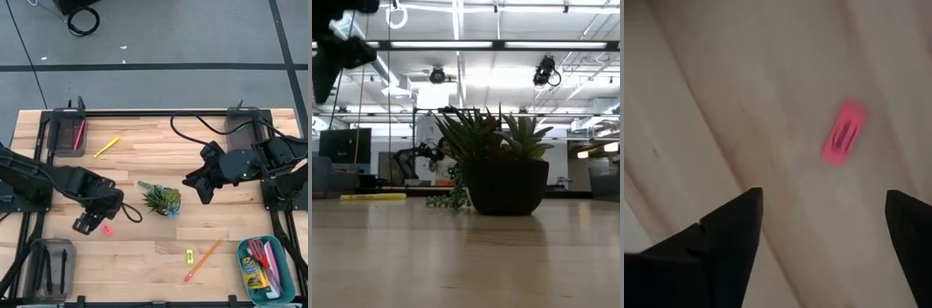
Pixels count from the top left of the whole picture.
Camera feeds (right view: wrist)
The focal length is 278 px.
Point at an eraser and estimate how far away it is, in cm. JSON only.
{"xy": [843, 133], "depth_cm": 23.3}
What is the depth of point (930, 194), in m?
0.252
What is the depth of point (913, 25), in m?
0.220
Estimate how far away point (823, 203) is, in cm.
24.8
